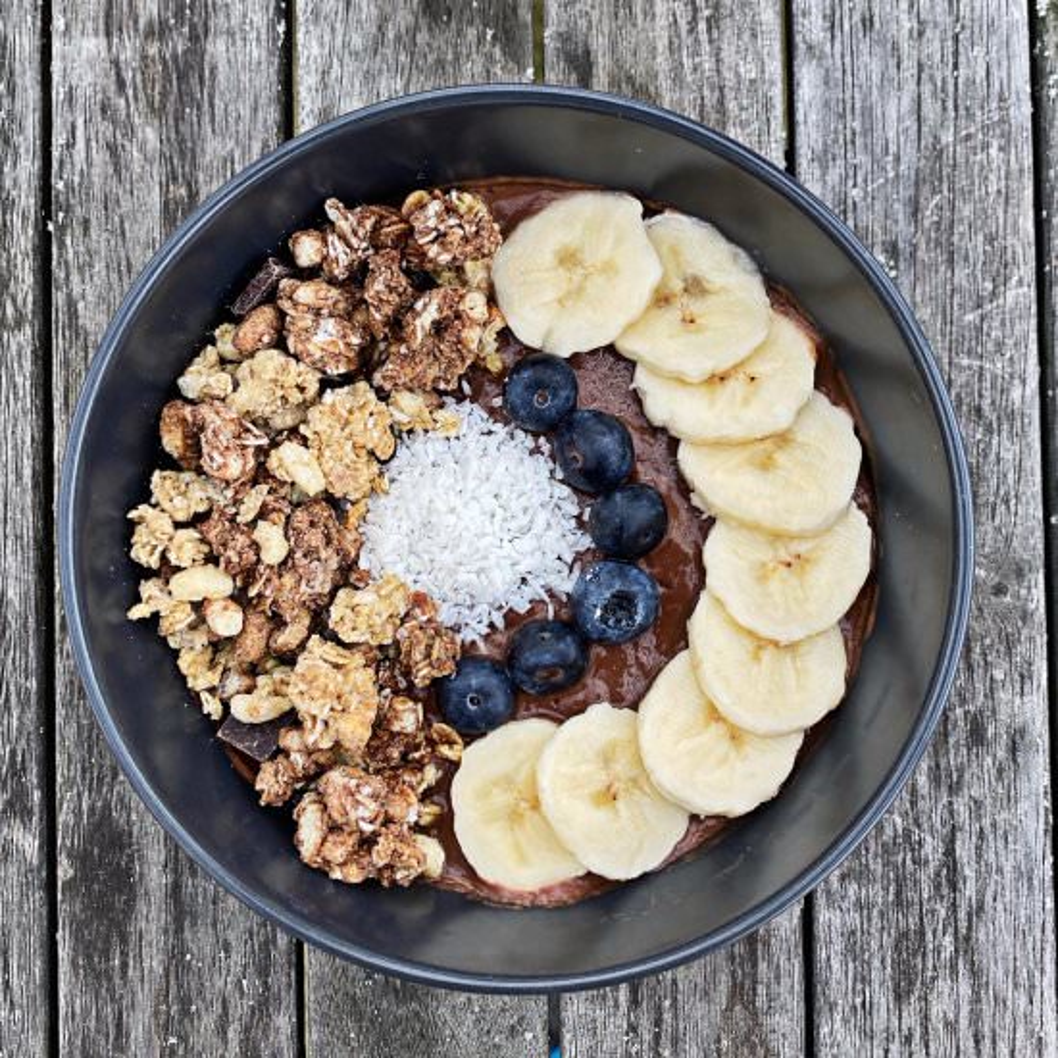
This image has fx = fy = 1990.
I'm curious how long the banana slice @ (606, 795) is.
About 31mm
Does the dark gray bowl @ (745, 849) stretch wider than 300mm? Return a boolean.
False
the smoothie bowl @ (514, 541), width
About 168mm
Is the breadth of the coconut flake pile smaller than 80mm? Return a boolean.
True
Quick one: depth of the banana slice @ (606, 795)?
About 369mm
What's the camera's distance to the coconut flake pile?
About 374mm
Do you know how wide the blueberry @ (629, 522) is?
About 15mm
